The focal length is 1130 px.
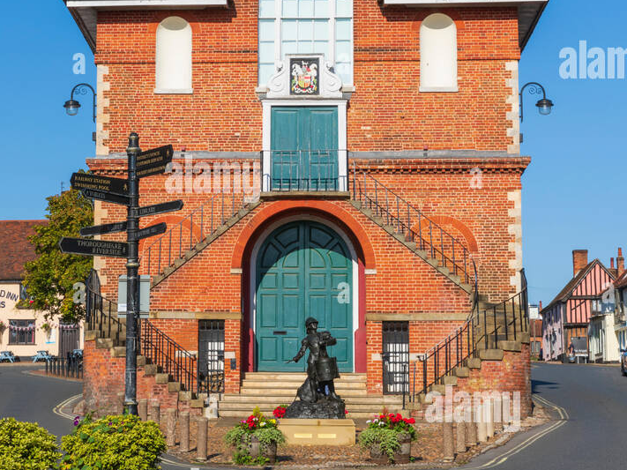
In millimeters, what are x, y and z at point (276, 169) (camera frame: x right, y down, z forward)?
(-914, -1609, 27933)

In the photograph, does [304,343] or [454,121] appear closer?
[304,343]

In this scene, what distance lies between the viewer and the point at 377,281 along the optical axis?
2638 cm

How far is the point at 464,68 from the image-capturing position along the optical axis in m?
28.3

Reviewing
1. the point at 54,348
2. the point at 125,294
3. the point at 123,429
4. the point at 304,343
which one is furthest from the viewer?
the point at 54,348

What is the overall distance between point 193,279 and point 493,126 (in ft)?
27.2

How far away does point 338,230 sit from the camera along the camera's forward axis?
27.5 meters

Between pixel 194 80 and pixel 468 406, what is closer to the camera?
pixel 468 406

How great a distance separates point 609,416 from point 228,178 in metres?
10.4

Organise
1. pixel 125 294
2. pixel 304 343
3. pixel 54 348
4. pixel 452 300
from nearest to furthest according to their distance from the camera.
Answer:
pixel 125 294 → pixel 304 343 → pixel 452 300 → pixel 54 348

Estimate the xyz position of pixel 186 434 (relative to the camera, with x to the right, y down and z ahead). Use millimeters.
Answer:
(-2191, 3443, 19491)

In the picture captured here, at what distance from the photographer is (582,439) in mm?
21578

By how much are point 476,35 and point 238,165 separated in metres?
6.71

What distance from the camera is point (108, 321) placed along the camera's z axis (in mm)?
25155

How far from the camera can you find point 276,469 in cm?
1764

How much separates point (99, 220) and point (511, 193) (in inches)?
400

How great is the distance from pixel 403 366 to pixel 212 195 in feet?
20.5

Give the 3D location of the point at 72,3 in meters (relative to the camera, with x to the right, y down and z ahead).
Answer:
(-5.98, -5.78, 27.76)

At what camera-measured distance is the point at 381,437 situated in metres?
18.4

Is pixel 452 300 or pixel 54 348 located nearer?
pixel 452 300

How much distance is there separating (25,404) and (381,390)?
9448 millimetres

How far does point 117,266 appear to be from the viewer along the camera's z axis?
1078 inches

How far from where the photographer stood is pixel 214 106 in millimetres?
28088
